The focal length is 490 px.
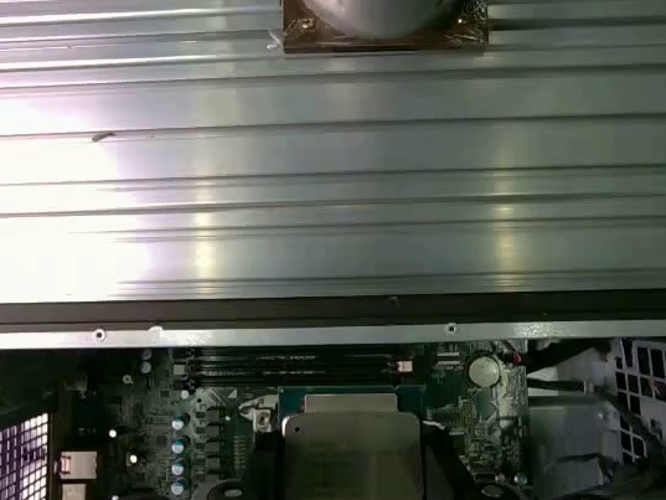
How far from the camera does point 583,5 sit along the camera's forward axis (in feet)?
1.277

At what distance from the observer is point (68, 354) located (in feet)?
0.895

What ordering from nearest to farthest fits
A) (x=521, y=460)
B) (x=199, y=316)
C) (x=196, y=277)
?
(x=199, y=316) < (x=521, y=460) < (x=196, y=277)

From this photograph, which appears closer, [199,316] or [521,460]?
[199,316]

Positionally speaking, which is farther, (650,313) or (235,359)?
(235,359)

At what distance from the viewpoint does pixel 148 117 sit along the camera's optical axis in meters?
0.383

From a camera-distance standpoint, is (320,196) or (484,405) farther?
(320,196)

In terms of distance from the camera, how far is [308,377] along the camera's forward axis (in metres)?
0.333

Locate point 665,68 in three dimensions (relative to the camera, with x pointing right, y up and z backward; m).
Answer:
(0.257, 0.141, -0.386)

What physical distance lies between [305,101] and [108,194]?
17.1cm

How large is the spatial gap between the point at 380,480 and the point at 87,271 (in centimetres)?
31.0

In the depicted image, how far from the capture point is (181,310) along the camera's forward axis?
0.626ft

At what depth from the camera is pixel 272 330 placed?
19.1 cm

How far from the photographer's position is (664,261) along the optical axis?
1.226ft

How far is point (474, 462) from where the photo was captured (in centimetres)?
33.1

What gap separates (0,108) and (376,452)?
40.9 centimetres

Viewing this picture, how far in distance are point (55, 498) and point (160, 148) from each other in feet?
0.827

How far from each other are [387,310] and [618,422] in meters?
0.244

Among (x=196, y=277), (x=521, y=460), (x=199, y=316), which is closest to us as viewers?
(x=199, y=316)

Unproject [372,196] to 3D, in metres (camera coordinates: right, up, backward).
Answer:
(0.030, 0.041, -0.377)

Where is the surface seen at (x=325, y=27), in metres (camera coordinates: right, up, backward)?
(-0.006, 0.171, -0.376)

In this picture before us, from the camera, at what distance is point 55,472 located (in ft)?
0.978

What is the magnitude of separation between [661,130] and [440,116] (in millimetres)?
169
